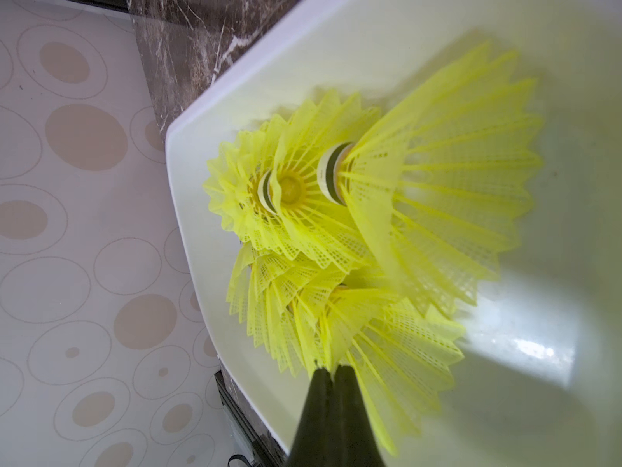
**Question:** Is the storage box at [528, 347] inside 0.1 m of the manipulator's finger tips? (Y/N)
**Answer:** Y

